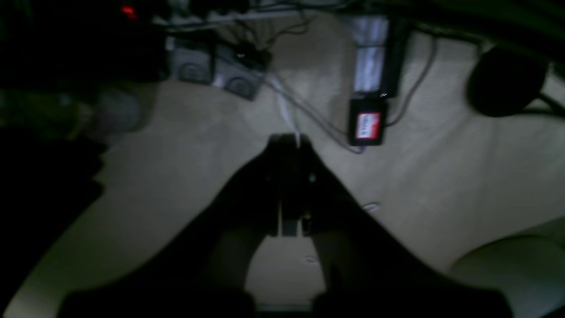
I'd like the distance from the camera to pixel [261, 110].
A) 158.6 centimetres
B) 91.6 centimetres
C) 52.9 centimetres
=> C
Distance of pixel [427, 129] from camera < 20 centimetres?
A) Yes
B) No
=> B
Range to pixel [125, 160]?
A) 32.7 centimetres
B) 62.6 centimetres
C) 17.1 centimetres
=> B
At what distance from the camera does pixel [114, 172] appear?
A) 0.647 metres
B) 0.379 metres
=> A
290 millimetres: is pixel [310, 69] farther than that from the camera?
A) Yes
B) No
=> A
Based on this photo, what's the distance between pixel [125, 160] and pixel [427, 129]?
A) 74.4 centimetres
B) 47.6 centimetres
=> A
